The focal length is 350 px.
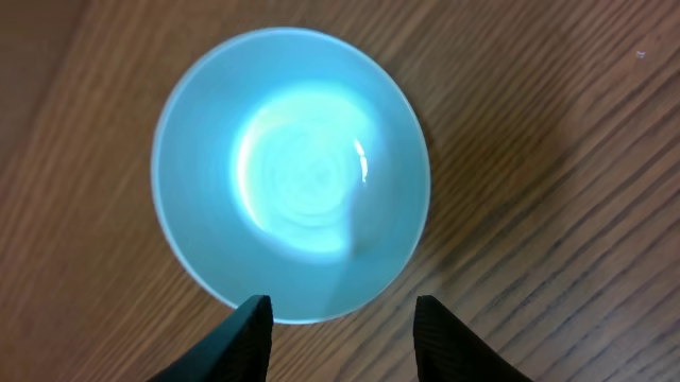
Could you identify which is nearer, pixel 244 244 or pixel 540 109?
pixel 540 109

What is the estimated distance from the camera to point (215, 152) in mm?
179

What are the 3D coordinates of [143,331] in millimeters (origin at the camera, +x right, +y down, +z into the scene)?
(-128, 94, 227)

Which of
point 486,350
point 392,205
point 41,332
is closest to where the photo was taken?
point 486,350

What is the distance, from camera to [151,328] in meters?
0.225

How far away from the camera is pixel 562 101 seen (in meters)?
0.152

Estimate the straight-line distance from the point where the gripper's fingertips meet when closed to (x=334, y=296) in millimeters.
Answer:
68

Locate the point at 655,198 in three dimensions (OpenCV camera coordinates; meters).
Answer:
(0.138, 0.004, 0.148)

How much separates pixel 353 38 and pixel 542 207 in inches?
4.78

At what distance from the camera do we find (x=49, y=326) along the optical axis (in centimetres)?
24.8

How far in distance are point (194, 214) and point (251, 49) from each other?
8.1 cm

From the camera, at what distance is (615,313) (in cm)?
15.6

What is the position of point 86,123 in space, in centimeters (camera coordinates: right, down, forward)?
(-16.0, -4.2, 21.9)

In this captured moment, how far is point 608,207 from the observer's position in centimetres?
15.2

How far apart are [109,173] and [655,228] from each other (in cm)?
29.4

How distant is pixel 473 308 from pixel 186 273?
6.57 inches

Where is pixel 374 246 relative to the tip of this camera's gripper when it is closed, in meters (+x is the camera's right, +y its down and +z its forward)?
(0.019, -0.007, 0.075)

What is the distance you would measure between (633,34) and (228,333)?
0.620 ft

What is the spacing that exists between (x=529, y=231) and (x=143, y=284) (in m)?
0.228

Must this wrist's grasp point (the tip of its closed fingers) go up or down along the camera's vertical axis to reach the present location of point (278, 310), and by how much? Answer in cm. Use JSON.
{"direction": "down", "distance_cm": 1.9}

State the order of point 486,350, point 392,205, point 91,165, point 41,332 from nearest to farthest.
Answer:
1. point 486,350
2. point 392,205
3. point 91,165
4. point 41,332

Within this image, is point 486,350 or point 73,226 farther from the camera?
point 73,226

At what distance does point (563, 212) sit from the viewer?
0.515 feet

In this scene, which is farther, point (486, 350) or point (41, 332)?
point (41, 332)

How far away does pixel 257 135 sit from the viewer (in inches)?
7.33

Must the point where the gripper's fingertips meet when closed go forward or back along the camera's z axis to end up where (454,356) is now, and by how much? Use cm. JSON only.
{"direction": "back", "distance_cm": 3.1}

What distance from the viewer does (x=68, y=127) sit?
0.223 m
